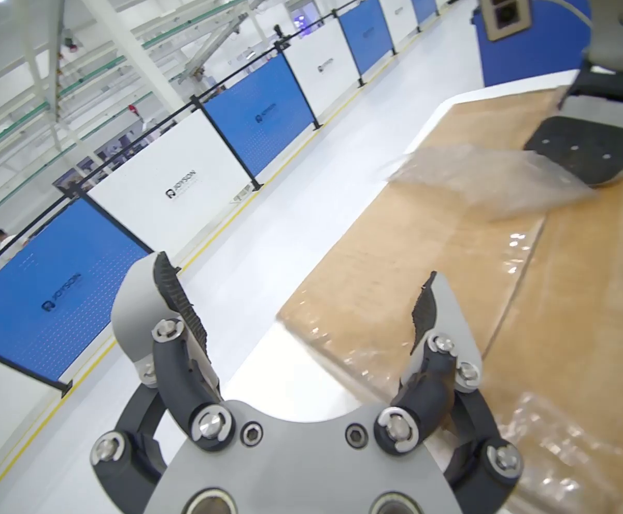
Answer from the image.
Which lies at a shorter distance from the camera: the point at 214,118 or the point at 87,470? Closer: the point at 87,470
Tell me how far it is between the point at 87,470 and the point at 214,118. The distance is about 3.02 metres.
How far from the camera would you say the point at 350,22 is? I'd estimate 3.51 metres.
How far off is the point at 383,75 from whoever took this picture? Approximately 3.93 metres.
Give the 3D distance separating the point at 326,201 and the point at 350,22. That's roughly 3.31 metres.
